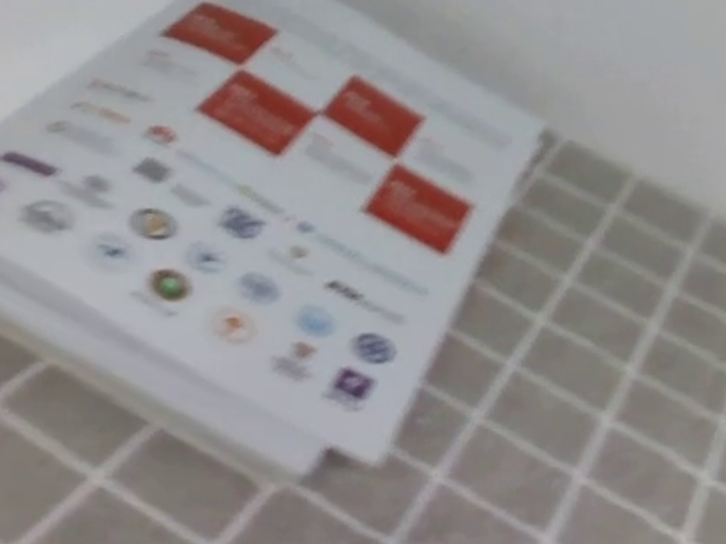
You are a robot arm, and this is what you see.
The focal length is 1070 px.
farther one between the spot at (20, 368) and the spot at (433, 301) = the spot at (433, 301)
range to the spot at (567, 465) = 44.0 cm
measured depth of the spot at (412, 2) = 63.8 cm
